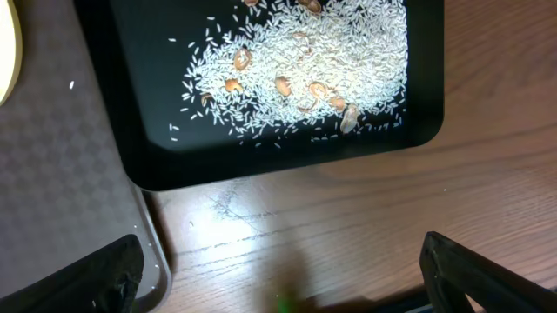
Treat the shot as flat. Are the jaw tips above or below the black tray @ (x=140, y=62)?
below
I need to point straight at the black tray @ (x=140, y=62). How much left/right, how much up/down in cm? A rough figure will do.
12 to the left and 4 up
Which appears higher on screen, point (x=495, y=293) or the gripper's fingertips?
the gripper's fingertips
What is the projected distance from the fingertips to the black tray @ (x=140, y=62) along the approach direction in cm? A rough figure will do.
18
